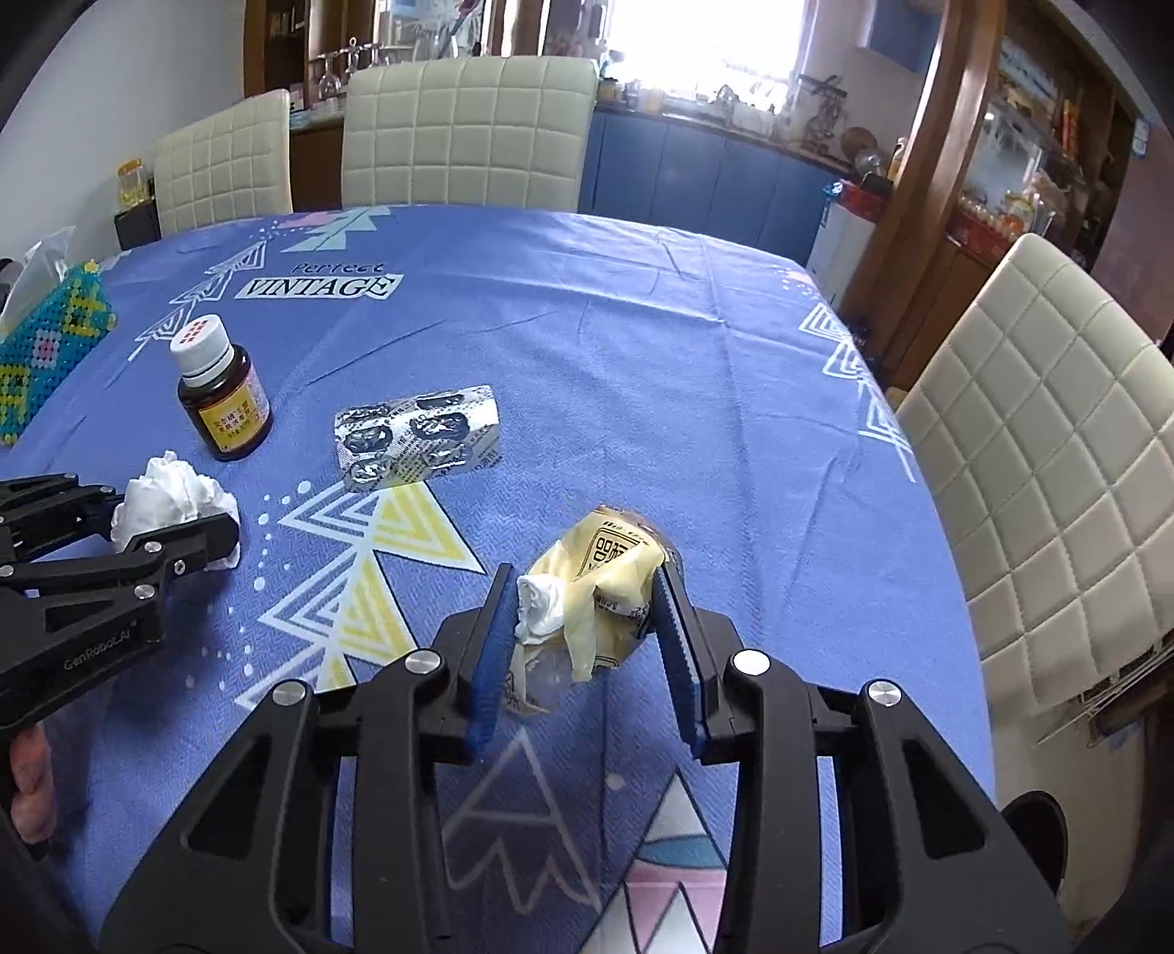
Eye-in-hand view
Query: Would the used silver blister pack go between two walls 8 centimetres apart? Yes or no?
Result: yes
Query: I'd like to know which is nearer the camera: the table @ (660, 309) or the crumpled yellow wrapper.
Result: The crumpled yellow wrapper, by the look of it.
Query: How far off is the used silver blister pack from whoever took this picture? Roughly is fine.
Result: 19 centimetres or so.
